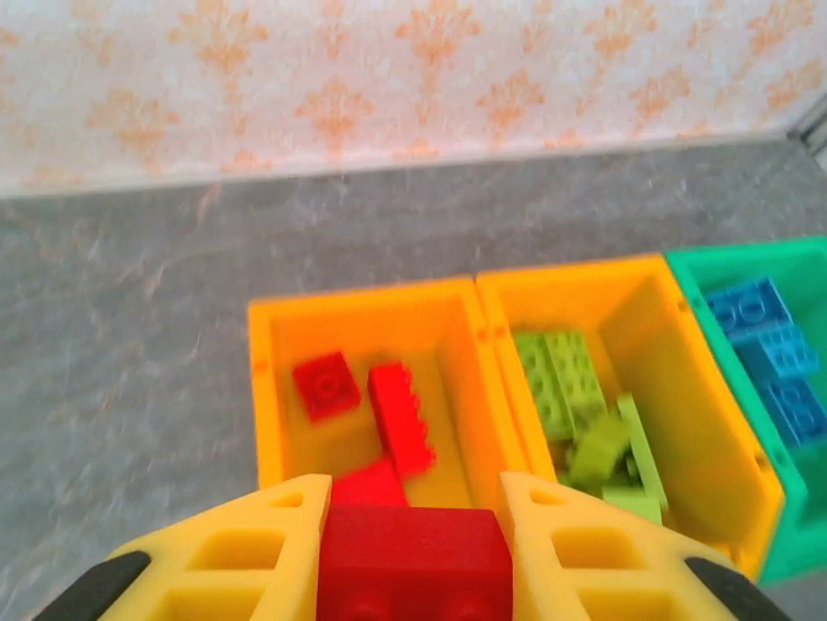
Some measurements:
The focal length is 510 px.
### In the camera's view, which way, right or left, should the lime green lego at column 633, row 498 be pushed to move it away from the gripper?
Right

### Taking the top-left corner as the origin, which would have the maximum y pixel coordinate, the lime green lego at column 633, row 498 or the blue brick at column 751, row 307?
The lime green lego

### Were the lime green lego at column 633, row 498 dragged directly toward the gripper, would it drift right or left in this view?
Left

### Is the horizontal gap from the blue brick at column 751, row 307 to the left edge bigger than half the image width?
Yes

### Would cropping away the left half of the photo leave the blue brick at column 751, row 307 in it?
Yes

